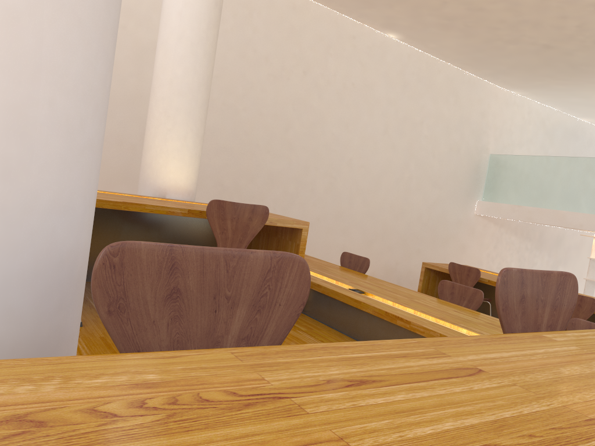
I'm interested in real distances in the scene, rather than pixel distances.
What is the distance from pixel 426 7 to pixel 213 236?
12.6 ft

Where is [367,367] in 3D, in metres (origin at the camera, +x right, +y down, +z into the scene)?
(0.09, 0.18, 0.63)

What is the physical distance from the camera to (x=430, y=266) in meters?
5.63

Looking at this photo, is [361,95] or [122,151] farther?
[361,95]

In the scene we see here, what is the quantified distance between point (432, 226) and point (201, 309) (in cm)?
729

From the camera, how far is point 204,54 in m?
3.69

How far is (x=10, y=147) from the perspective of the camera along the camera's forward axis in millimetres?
771

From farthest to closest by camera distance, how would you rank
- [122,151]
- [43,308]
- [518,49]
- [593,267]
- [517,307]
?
1. [593,267]
2. [518,49]
3. [122,151]
4. [517,307]
5. [43,308]

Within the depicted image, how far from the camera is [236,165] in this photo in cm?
587

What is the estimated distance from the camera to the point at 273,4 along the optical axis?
585 cm

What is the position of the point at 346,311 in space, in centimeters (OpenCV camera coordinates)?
(29, 53, 309)

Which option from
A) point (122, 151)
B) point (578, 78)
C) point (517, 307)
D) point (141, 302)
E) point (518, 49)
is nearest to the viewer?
point (141, 302)

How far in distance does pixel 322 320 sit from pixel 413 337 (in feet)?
2.51

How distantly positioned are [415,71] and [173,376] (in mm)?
7266

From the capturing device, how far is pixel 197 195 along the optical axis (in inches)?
223

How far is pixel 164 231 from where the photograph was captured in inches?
143

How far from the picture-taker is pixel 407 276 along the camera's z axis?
766 centimetres

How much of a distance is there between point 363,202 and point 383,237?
66 cm

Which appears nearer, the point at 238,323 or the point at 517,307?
the point at 238,323

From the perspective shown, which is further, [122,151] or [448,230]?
[448,230]

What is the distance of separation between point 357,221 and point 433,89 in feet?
7.44

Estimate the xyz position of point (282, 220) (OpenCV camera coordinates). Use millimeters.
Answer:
(-99, -13, 3302)

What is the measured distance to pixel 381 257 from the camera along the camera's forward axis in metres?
7.32
